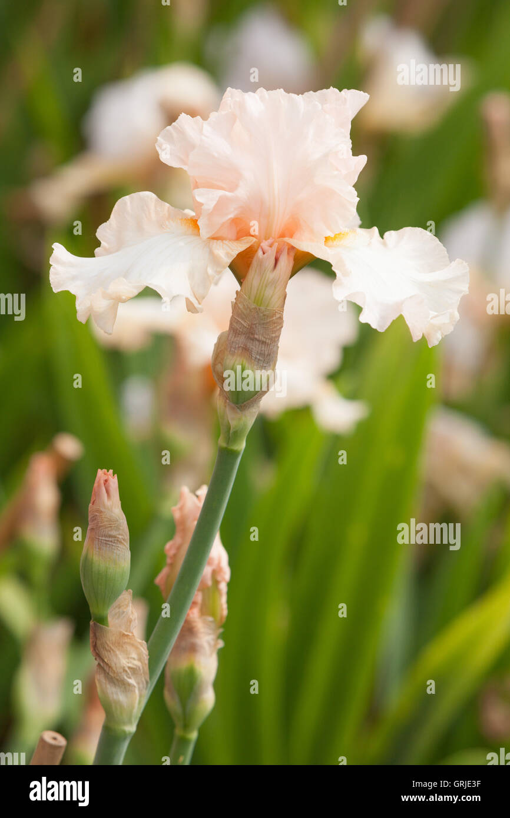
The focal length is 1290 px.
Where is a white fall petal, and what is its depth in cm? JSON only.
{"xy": [142, 260], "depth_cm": 36.0}
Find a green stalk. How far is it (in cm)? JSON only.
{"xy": [182, 585], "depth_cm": 34.8}
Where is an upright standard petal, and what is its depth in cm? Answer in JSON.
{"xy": [271, 163], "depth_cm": 37.3}
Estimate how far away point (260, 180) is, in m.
0.372
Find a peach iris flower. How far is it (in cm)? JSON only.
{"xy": [260, 203], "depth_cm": 37.2}
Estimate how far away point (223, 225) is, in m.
0.370
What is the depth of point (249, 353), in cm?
35.3
